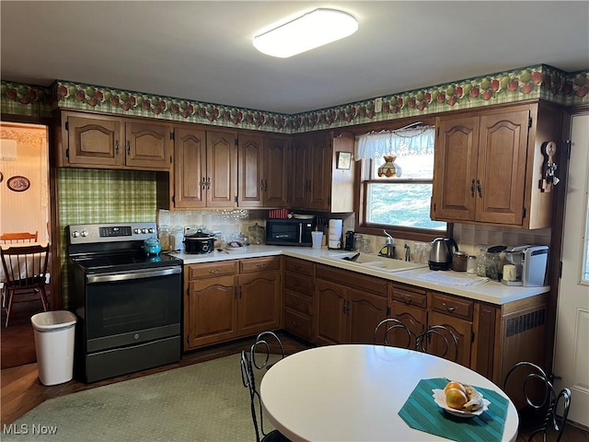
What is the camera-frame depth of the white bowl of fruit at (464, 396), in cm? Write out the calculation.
Opposite edges: (431, 390), (488, 408)
Real span across the view ≈ 21.3 cm
Apparent span = √((488 - 431)² + (408 - 390)²) = 60 px
Focal length ≈ 430 px
Depth = focal length × real span / apparent span = 430 × 21.3 / 60 = 152.7 cm
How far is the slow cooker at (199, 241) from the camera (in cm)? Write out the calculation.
Opposite edges: (183, 241), (215, 241)
Real span across the view ≈ 29.9 cm
Apparent span = 215 - 183 = 32 px
Depth = focal length × real span / apparent span = 430 × 29.9 / 32 = 401.8 cm
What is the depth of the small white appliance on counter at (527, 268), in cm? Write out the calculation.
Opposite edges: (505, 258), (548, 258)
Real span across the view ≈ 28.1 cm
Apparent span = 548 - 505 = 43 px
Depth = focal length × real span / apparent span = 430 × 28.1 / 43 = 281.0 cm
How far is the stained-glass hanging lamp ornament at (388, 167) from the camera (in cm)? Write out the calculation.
Opposite edges: (377, 170), (402, 170)
Real span across the view ≈ 21.8 cm
Apparent span = 402 - 377 = 25 px
Depth = focal length × real span / apparent span = 430 × 21.8 / 25 = 375.0 cm
